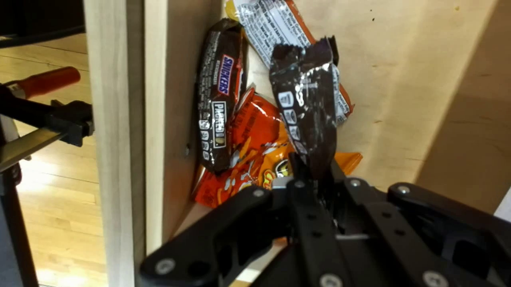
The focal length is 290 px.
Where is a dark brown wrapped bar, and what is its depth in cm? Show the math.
Position in the image: (305, 96)
Edges: (303, 47), (306, 164)
Size in the image = √((306 − 303)² + (164 − 47)²) = 117 px
True size ≈ 5.2 cm
Depth = focal length × true size / size in the image = 290 × 5.2 / 117 = 12.9 cm
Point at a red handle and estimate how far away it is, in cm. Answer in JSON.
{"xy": [52, 81], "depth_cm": 31.3}
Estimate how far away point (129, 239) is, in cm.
19.7
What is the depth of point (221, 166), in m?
0.242
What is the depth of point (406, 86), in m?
0.236
